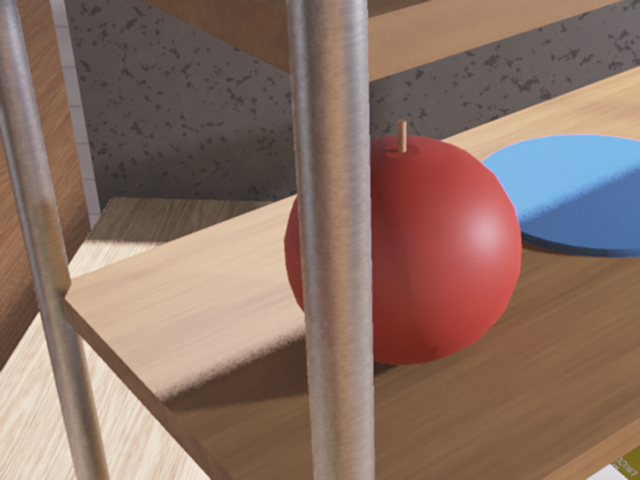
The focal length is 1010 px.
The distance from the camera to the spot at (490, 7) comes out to 20 cm.
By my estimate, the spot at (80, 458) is 43 cm from the camera.
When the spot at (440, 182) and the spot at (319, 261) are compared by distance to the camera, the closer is the spot at (319, 261).
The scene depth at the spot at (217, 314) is 37 cm.
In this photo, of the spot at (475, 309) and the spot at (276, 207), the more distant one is the spot at (276, 207).
